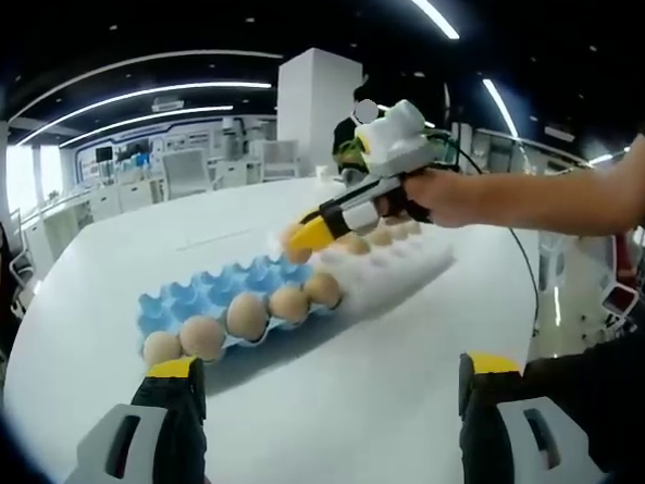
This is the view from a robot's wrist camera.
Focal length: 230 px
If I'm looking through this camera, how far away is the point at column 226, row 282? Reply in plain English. In camera coordinates, the point at column 226, row 282 has a depth of 28.8 cm.
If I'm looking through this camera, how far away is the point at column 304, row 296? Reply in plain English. In camera coordinates, the point at column 304, row 296 has a depth of 23.5 cm.
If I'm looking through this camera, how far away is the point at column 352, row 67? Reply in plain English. In camera coordinates, the point at column 352, row 67 has a depth of 300.0 cm.
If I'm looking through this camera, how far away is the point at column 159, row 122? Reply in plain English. In camera coordinates, the point at column 159, row 122 has a depth of 445.5 cm.
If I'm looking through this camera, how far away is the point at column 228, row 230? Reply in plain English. In camera coordinates, the point at column 228, row 230 has a depth of 53.3 cm.
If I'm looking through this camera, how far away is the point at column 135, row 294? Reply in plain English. In camera coordinates, the point at column 135, row 294 has a depth of 27.8 cm.
